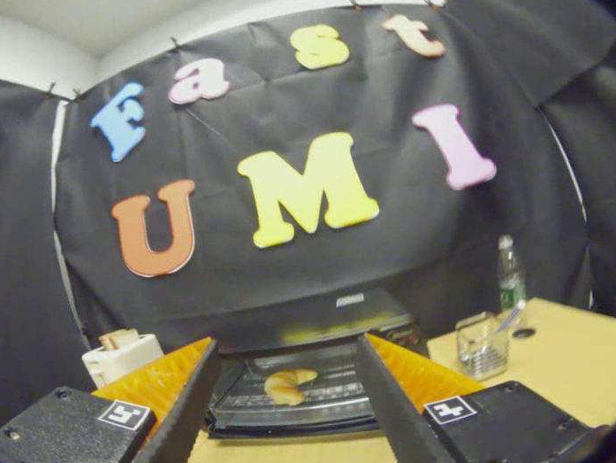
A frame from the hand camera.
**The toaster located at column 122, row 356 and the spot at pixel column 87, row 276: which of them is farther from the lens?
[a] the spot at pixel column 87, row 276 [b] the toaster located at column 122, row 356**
[a] the spot at pixel column 87, row 276

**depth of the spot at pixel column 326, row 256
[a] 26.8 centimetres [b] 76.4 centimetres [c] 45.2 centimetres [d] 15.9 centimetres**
[b] 76.4 centimetres

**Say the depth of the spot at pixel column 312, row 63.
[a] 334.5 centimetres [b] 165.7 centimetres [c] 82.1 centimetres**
[c] 82.1 centimetres

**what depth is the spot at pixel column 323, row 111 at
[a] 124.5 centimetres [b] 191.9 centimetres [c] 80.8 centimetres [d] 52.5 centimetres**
[c] 80.8 centimetres

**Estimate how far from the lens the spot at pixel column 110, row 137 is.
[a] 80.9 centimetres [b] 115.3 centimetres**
[a] 80.9 centimetres

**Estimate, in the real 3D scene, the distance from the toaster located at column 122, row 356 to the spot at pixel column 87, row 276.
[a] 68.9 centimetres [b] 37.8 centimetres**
[b] 37.8 centimetres

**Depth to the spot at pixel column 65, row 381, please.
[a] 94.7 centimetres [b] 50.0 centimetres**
[b] 50.0 centimetres

